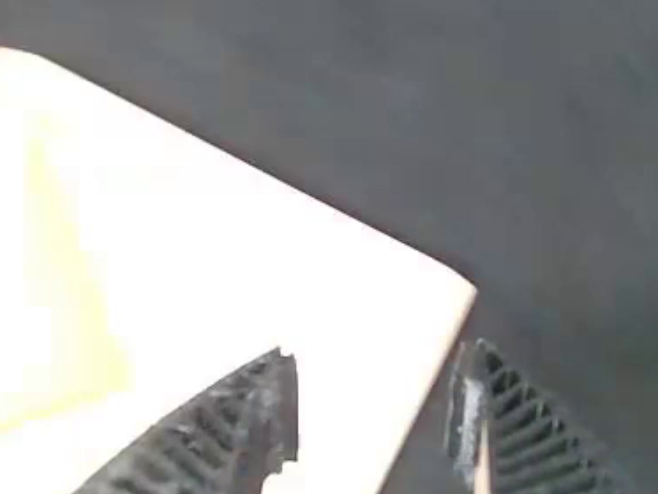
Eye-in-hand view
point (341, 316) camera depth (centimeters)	20.8
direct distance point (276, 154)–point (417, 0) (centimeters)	5.6
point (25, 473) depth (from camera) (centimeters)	20.5
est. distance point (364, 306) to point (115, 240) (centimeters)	6.6
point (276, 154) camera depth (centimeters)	21.2
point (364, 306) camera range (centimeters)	20.8
